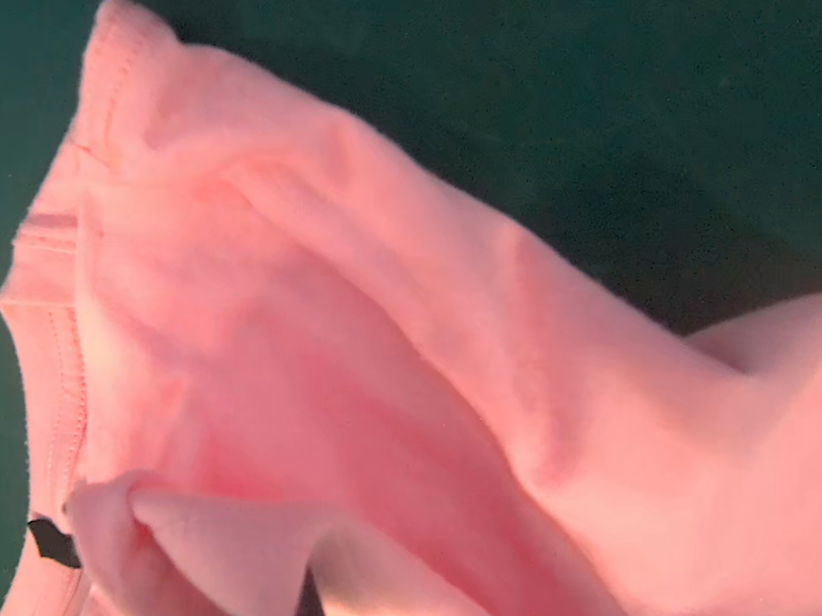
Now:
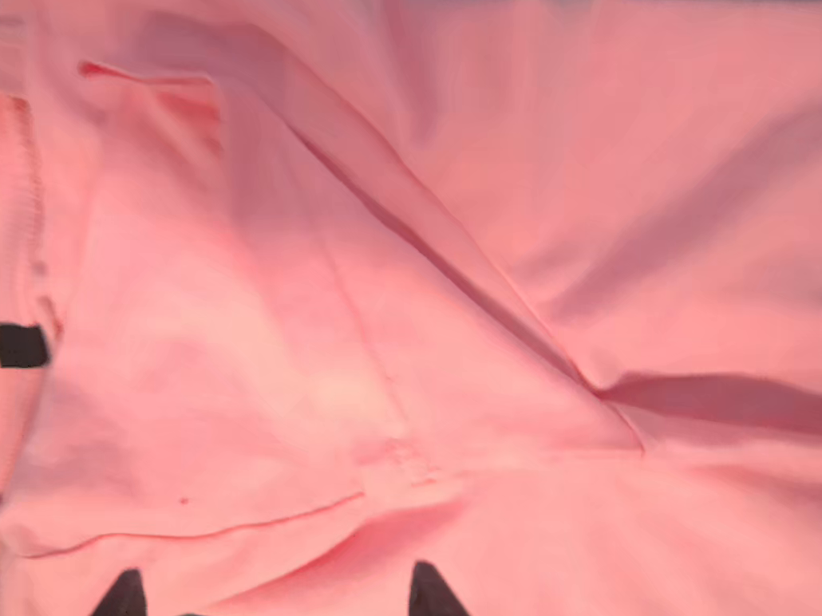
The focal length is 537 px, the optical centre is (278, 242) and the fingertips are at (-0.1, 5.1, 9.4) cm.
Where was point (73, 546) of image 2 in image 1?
out of view
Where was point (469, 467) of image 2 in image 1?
out of view
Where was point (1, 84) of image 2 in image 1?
[47, 296]
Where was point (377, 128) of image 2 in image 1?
[491, 429]
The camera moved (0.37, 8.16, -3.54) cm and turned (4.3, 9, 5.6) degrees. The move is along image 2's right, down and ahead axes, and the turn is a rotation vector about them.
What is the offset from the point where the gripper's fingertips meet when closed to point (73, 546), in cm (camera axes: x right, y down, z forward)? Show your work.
Match in image 1: out of view, so can't triangulate
Estimated depth ≈ 17.7 cm
Right of the camera ≈ -6.7 cm
Down from the camera ≈ 9.4 cm
From the fingertips = (right, down, depth) - fingertips = (-6.7, 9.4, 17.7) - (-0.1, 5.1, 9.4) = (-6.6, 4.3, 8.3) cm
Between the fingers? no
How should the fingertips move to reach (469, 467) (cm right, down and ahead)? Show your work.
Match in image 1: out of view, so can't triangulate
Estimated depth ≈ 17.7 cm
Right of the camera ≈ 6.3 cm
Down from the camera ≈ 7.0 cm
From the fingertips = (right, down, depth) - fingertips = (6.3, 7.0, 17.7) - (-0.1, 5.1, 9.4) = (6.4, 1.9, 8.3) cm
Between the fingers? no
